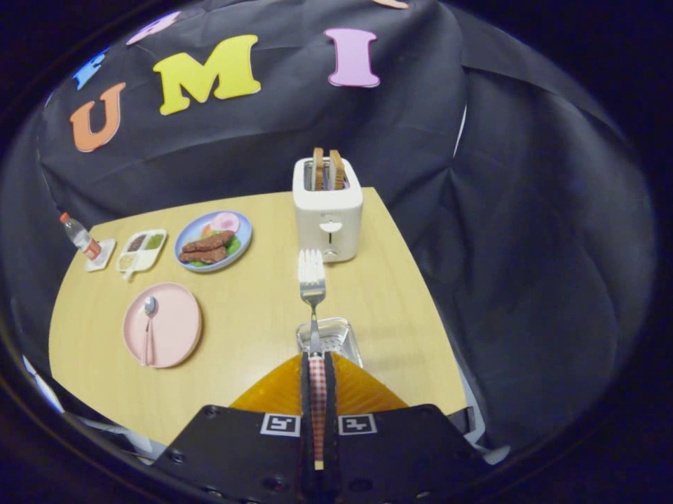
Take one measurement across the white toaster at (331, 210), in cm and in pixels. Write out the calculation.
Actual size ~ 10.9 cm
Edge pixels: (296, 210), (361, 210)
Size in the image = 361 - 296 = 65 px
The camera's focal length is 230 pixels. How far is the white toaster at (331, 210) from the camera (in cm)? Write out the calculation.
Depth = focal length * actual size / size in the image = 230 * 10.9 / 65 = 38.6 cm
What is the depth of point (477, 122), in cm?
48.6
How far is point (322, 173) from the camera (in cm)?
40.2
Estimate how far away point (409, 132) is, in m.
0.633
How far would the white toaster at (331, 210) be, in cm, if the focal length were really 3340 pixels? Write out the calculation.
Depth = focal length * actual size / size in the image = 3340 * 10.9 / 65 = 560.1 cm
